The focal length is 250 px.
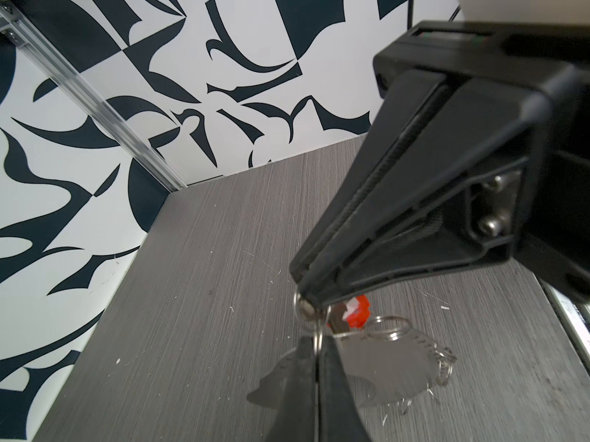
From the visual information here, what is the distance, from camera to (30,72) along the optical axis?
512 millimetres

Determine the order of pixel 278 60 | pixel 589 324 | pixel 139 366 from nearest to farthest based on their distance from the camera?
1. pixel 589 324
2. pixel 139 366
3. pixel 278 60

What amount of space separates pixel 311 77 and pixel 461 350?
512mm

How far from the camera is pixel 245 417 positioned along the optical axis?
297mm

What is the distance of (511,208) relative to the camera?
0.069m

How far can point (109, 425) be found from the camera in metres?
0.369

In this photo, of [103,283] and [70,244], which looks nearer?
[70,244]

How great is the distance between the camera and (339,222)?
3.04 inches

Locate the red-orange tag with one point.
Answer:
[359,311]

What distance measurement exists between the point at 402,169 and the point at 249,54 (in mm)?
542

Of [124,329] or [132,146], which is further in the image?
[132,146]

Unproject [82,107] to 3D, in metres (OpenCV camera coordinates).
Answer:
(-0.475, -0.241, 0.584)

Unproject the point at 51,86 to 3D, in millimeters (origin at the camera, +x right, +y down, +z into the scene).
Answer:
(-500, -261, 541)

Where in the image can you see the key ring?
[394,334]

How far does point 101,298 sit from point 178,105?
0.425 meters

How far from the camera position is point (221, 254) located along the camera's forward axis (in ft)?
1.565

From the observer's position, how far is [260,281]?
1.313 ft

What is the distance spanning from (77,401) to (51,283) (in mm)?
198

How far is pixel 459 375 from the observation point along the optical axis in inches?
9.19
